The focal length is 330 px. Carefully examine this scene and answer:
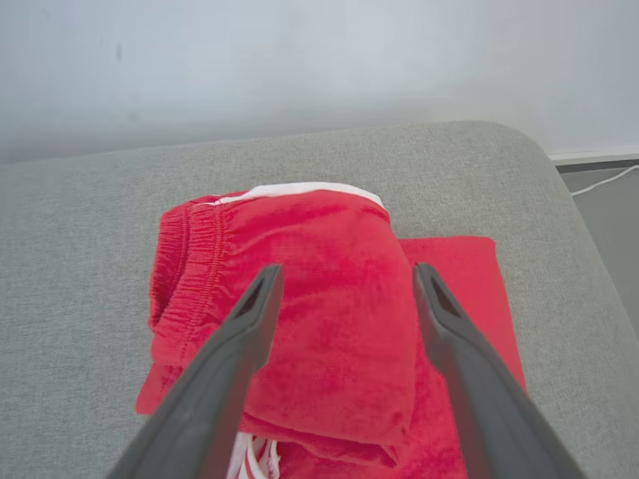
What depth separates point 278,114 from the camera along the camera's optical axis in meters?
0.45

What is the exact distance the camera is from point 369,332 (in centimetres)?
17.2

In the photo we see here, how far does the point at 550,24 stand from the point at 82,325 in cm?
52.9

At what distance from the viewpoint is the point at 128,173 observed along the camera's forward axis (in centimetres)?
30.0

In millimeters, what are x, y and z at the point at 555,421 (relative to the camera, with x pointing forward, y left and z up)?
(209, -165, -128)

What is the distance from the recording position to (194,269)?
0.579 ft

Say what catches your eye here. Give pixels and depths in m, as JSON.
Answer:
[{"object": "garment", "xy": [331, 319], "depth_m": 0.173}]

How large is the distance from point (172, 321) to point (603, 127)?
27.59 inches

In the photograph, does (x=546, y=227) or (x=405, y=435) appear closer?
(x=405, y=435)

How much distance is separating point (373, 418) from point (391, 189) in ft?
0.64

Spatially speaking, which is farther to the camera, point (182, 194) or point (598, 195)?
point (598, 195)

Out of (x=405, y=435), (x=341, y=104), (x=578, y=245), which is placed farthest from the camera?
(x=341, y=104)

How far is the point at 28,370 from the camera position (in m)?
0.22

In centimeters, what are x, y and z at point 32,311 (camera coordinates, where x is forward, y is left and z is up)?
(23.9, 19.6, -4.9)

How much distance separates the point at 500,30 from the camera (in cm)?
34.3

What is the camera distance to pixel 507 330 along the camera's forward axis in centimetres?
21.2

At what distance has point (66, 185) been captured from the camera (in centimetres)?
29.4

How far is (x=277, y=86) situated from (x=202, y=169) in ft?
0.56
